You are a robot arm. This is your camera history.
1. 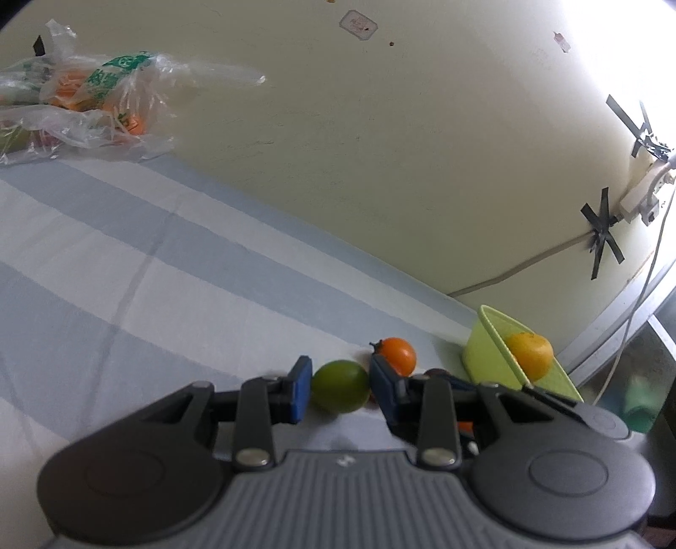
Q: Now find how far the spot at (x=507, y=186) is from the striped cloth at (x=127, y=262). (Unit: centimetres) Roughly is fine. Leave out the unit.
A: 41
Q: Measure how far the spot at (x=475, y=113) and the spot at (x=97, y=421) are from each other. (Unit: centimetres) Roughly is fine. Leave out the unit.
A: 41
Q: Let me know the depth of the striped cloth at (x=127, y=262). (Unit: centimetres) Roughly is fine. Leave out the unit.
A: 15
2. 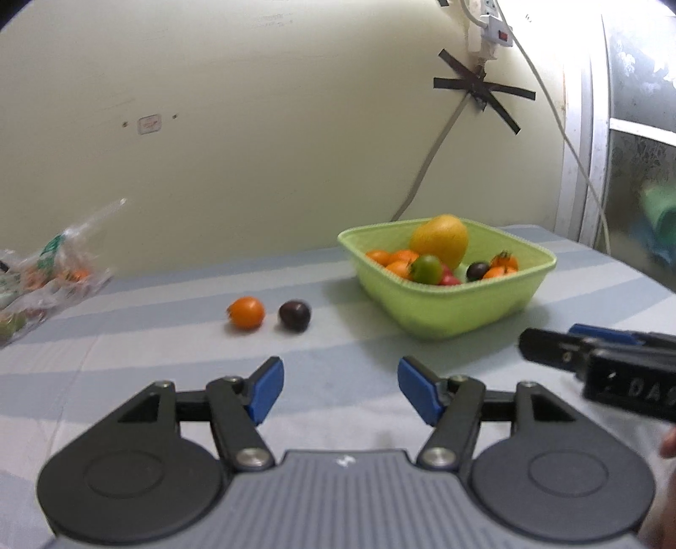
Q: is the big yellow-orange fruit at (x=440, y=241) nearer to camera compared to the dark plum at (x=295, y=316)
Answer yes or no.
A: no
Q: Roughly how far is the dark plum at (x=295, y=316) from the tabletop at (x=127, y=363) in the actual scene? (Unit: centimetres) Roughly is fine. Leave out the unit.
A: 16
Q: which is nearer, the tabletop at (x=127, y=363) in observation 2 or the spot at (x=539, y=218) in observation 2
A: tabletop at (x=127, y=363) in observation 2
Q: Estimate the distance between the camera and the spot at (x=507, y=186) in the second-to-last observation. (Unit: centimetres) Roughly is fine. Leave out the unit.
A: 36
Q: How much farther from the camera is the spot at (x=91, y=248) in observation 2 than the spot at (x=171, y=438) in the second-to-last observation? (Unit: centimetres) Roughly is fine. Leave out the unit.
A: 29
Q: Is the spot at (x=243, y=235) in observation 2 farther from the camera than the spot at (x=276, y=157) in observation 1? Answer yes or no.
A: yes
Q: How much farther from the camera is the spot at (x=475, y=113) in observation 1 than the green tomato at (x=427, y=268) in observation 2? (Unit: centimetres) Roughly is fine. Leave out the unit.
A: 5
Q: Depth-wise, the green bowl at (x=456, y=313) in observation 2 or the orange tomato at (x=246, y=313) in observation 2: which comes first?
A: green bowl
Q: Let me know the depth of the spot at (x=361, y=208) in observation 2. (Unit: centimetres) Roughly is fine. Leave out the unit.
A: 46
